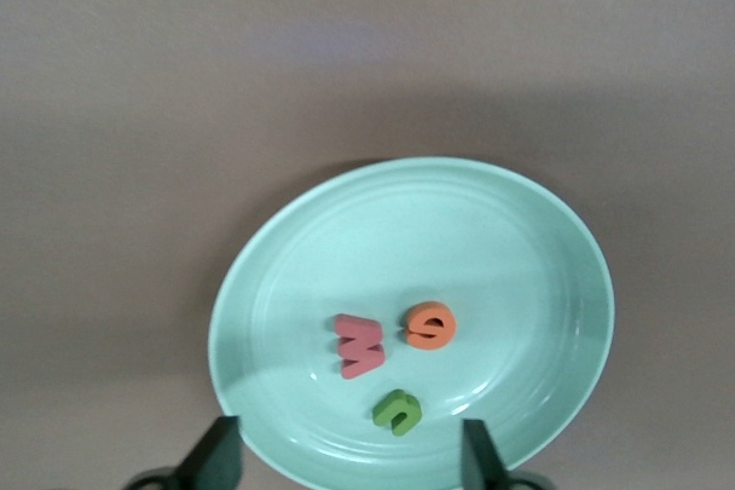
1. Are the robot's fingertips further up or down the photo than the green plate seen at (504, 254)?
Down
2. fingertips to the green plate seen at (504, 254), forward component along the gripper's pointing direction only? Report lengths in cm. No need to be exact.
Approximately 8 cm
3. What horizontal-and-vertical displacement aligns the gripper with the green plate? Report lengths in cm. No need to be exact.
Right by 7 cm, then up by 6 cm
